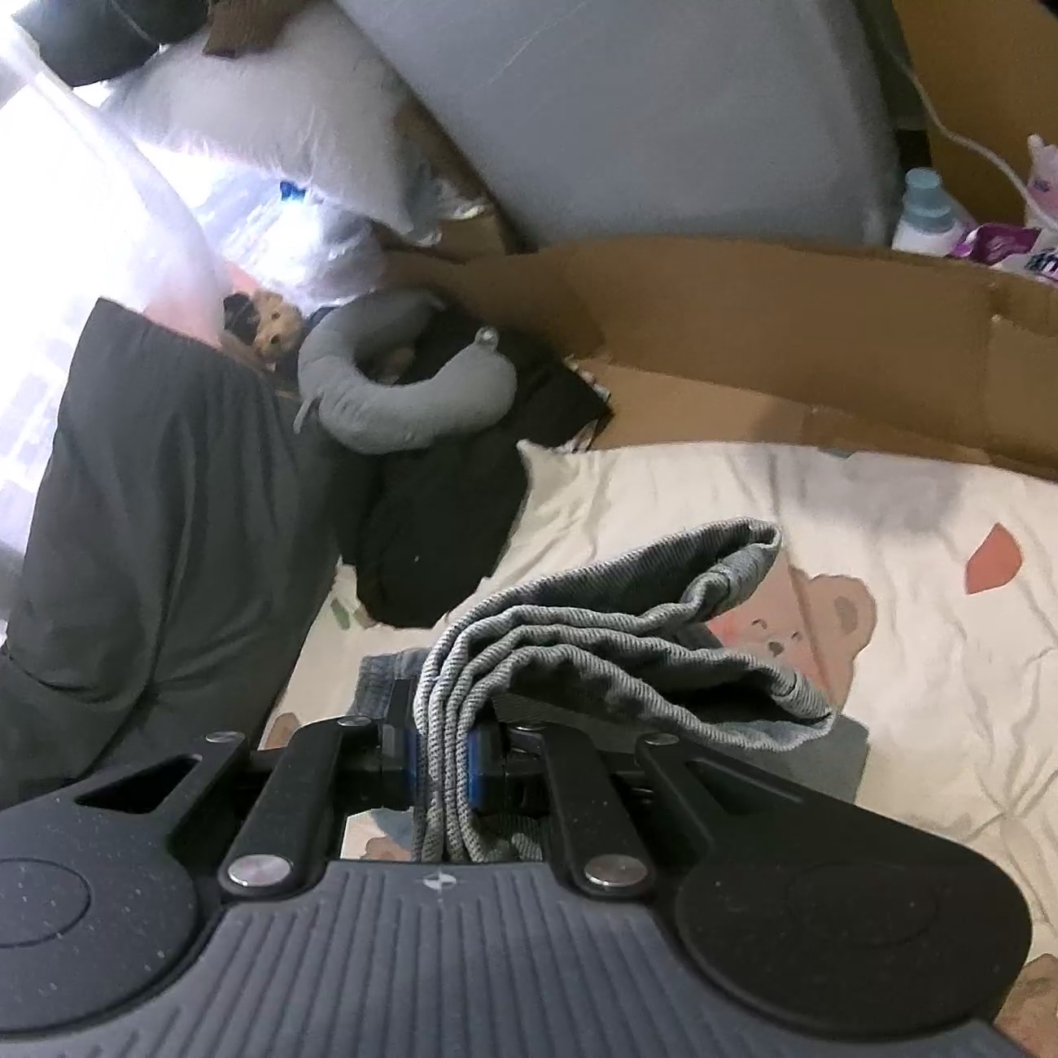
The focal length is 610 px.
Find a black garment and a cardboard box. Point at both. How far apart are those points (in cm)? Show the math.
Black garment: pixel (424, 523), depth ≈ 74.2 cm
Cardboard box: pixel (709, 339), depth ≈ 63.6 cm
Difference in the image plane ≈ 40.2 cm
Depth difference = 74.2 - 63.6 = 10.6 cm
Straight-line distance = √(difference in the image plane² + depth difference²) = √(40.2² + 10.6²) = 41.6 cm
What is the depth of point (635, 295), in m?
0.65
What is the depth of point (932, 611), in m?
0.42
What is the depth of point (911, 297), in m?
0.37
